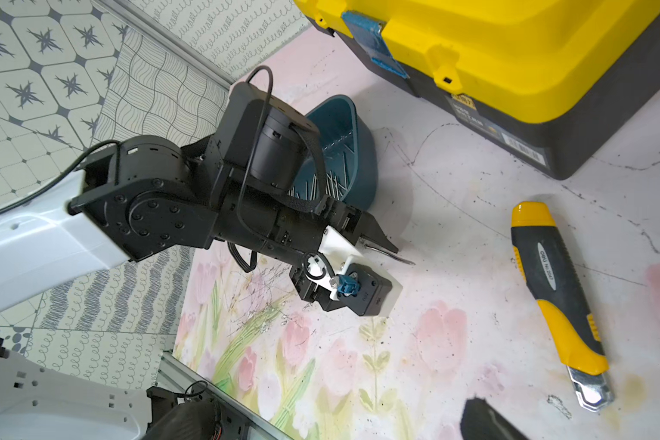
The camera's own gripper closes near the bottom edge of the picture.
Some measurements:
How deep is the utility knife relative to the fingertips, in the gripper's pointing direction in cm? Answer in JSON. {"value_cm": 12.8}
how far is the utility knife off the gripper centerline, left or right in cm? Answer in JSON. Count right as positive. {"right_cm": 18.3}
